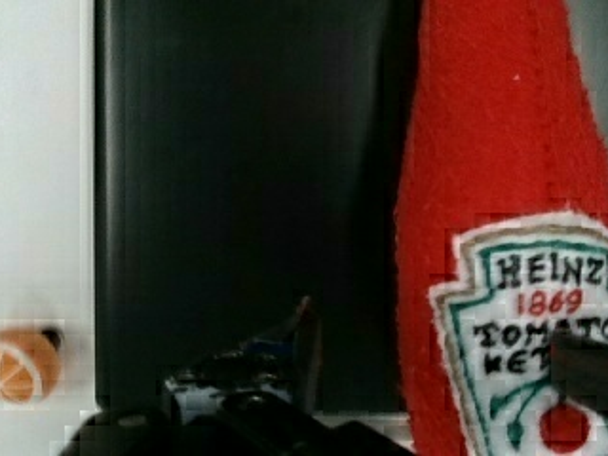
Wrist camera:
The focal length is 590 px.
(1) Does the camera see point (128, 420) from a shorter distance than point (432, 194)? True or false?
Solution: True.
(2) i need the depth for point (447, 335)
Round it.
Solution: 16 centimetres.
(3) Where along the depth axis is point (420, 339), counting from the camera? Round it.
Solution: 16 centimetres.
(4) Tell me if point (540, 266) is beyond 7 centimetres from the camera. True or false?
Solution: True.
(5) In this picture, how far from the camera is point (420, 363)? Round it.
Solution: 16 centimetres.
